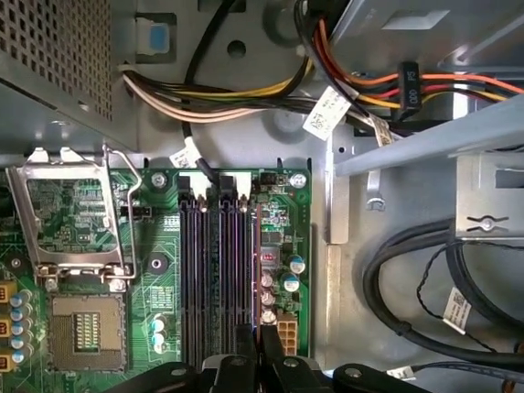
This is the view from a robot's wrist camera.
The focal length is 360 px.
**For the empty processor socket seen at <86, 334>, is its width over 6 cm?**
No.

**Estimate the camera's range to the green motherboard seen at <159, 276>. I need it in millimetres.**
191

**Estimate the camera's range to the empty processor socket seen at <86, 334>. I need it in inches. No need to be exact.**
8

